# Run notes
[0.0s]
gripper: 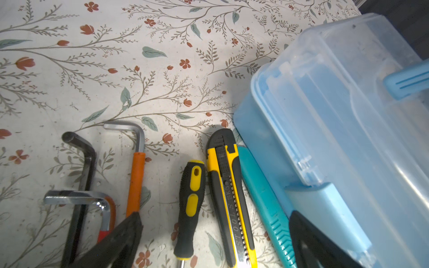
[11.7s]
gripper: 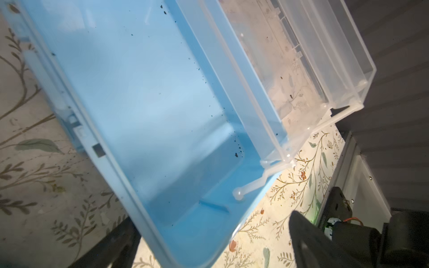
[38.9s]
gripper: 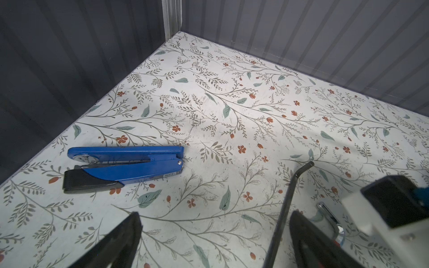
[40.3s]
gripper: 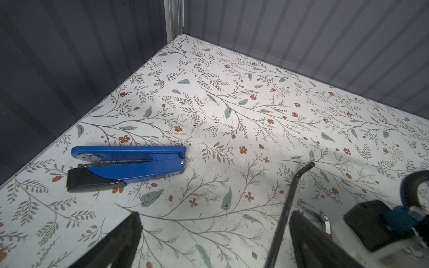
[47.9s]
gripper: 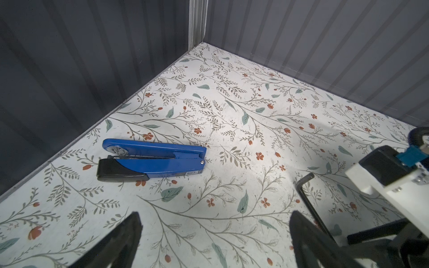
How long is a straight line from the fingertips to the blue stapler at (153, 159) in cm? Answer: 15.4
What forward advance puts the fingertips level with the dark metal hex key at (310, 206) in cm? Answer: 10.6
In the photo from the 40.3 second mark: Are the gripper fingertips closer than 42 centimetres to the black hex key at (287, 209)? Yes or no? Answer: Yes
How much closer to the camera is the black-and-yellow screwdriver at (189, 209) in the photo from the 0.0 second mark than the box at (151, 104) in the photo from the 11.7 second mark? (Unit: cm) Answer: 2.5
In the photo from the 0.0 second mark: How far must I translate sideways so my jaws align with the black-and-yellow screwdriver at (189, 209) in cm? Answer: left by 2.3
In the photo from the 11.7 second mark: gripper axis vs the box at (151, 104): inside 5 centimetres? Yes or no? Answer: No
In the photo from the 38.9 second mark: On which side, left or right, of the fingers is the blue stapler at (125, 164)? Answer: left
